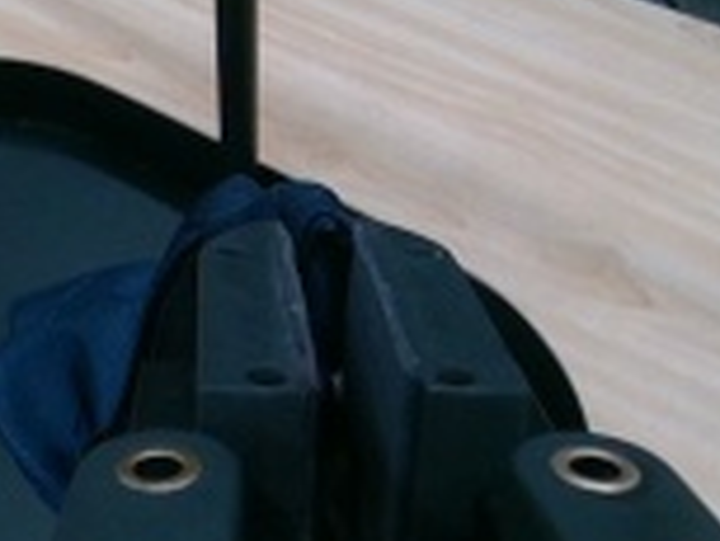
Work out how far the point at 454,110 is from the camera's viewpoint. Round it.
approx. 41 centimeters
What's the camera depth reading for the point at 360,2? Round it.
approx. 47 centimeters
Is the distance from the camera to the point at 223,312 smaller than the distance from the camera to the point at 110,246?
yes
How far does the camera sit from the point at 421,505? Round it.
approx. 8 centimeters
